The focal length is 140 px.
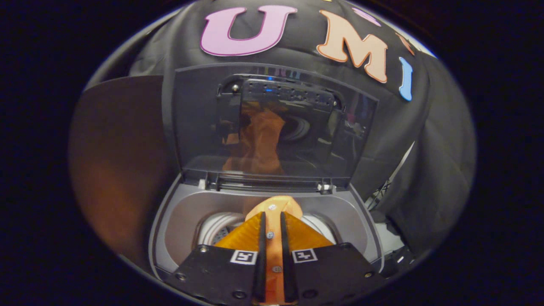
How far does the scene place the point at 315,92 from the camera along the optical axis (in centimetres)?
17.5

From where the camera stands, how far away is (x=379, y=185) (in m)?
0.699

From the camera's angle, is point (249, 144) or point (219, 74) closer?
point (219, 74)

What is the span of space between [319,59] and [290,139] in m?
0.328

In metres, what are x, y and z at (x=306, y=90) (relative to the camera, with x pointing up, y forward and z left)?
(0.100, 0.174, -0.047)

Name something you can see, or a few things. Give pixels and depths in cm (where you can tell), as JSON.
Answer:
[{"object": "lid", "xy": [272, 123], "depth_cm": 19.7}, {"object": "orange garment", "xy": [274, 206], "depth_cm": 14.9}, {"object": "washing machine", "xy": [169, 221], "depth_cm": 12.9}, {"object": "drum", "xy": [216, 228]}]

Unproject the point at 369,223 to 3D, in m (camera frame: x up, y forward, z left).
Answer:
(-0.143, 0.174, -0.175)

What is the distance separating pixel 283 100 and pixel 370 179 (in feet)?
2.518

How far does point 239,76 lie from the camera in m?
0.155

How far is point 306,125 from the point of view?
8.02 inches

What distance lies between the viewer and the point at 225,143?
8.07 inches

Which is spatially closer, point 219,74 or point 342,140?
point 219,74

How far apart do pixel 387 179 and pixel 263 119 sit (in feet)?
3.070

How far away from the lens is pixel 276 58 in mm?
305

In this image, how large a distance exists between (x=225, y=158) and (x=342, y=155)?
0.208 metres

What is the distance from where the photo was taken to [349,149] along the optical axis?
233 millimetres

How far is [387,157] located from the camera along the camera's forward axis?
55.8 centimetres
